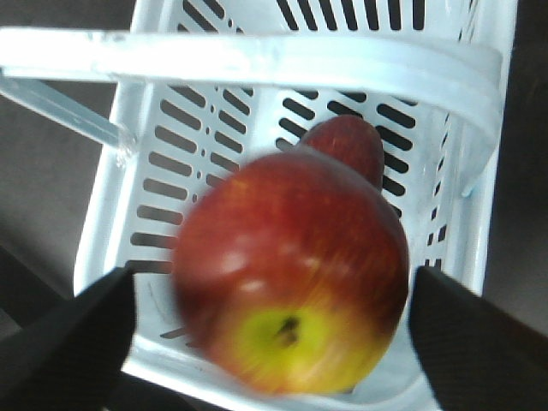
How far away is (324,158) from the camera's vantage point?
129 mm

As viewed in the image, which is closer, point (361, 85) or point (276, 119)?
point (361, 85)

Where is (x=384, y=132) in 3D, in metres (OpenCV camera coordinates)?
(0.090, -0.048, 0.342)

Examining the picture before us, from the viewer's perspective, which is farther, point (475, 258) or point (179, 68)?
point (475, 258)

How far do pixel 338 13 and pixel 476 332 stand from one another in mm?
281

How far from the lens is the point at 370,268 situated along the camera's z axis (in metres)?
0.109

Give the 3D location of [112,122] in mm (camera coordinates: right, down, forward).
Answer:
(-87, -38, 234)

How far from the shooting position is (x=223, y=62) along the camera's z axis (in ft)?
0.359

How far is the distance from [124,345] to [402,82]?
0.322 feet

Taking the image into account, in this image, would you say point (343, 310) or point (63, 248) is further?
point (63, 248)

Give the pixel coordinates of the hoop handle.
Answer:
(257,60)

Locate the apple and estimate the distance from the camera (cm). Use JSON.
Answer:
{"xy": [291, 278], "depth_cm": 10.4}

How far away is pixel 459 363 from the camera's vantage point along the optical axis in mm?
95

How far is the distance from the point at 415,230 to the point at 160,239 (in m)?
0.187

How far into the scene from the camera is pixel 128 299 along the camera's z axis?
0.114 metres

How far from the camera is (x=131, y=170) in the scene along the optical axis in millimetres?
246

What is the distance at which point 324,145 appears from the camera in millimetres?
254

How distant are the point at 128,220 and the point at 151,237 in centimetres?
3.5

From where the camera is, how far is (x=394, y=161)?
34.0 centimetres
